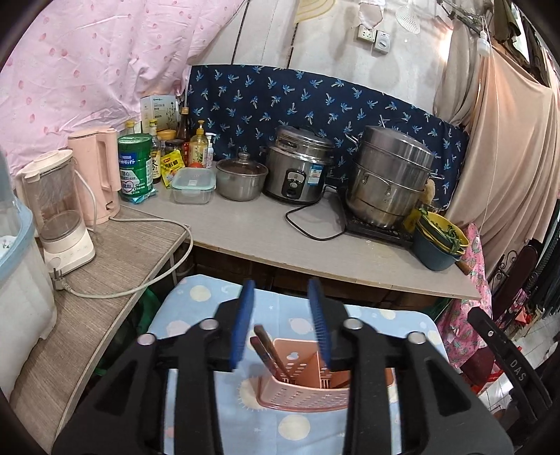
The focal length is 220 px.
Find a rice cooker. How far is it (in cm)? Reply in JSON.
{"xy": [300, 157], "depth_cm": 70.0}
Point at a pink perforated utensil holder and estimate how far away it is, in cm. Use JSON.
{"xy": [310, 394], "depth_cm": 20.1}
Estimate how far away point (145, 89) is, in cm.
61.9
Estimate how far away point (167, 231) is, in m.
0.48
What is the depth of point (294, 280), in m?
0.64
